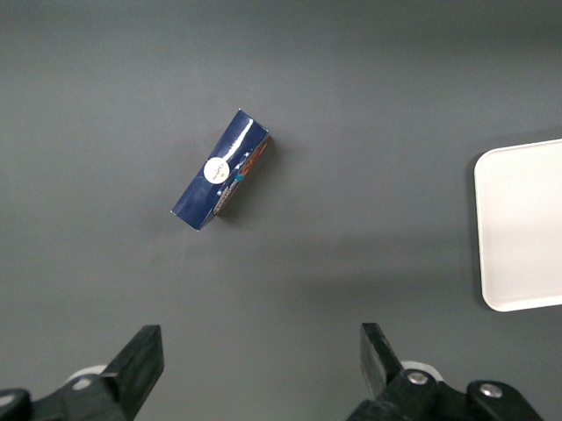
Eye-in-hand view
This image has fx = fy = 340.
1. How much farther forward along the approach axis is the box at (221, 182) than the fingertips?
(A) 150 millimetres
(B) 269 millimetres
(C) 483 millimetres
B
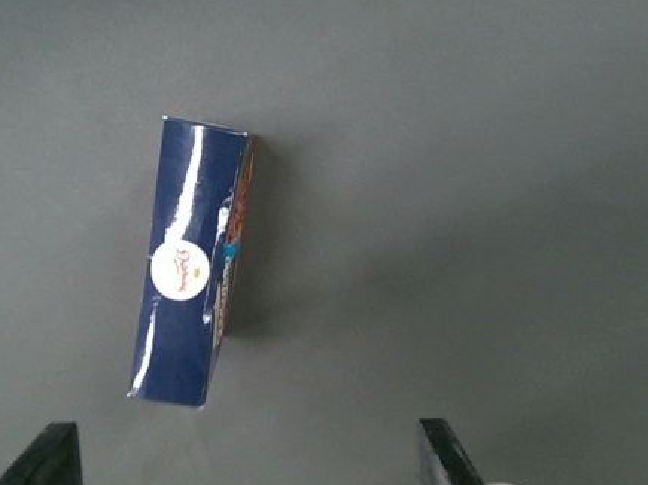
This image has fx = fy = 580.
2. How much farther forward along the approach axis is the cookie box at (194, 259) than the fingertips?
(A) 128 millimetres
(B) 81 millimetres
A
